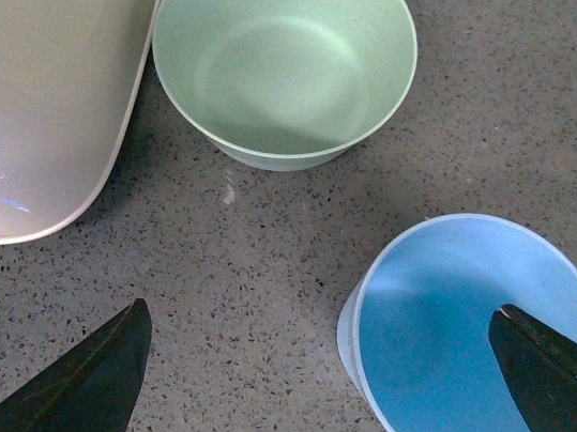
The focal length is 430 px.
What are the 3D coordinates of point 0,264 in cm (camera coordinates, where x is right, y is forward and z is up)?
(-13.8, 19.9, -2.3)

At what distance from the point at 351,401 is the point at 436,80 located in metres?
0.183

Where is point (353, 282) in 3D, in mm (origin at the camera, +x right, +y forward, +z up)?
(32, 212, -33)

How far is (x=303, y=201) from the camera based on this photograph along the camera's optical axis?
0.221 m

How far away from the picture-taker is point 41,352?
18.9cm

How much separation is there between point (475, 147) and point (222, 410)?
0.191 metres

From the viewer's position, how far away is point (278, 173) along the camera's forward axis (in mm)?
225

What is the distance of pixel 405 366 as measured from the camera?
0.198 meters

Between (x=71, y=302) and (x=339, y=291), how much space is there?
128mm

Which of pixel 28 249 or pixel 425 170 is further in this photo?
pixel 425 170

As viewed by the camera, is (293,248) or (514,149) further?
(514,149)

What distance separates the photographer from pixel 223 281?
0.676 ft

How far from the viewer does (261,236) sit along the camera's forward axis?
0.214 m

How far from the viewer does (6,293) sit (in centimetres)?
19.6

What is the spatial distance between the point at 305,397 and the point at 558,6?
28.3cm

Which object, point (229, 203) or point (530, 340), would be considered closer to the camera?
point (530, 340)

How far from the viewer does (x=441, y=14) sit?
0.874ft

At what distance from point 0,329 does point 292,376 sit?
137 millimetres

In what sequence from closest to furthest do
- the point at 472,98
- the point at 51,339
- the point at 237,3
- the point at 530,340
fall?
the point at 530,340, the point at 51,339, the point at 237,3, the point at 472,98

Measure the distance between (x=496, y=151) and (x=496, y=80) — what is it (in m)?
0.046

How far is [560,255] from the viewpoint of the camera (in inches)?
5.33

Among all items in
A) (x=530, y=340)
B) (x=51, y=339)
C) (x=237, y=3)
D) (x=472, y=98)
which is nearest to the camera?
(x=530, y=340)

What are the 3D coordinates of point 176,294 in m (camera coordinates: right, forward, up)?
(-0.054, 0.202, -0.038)
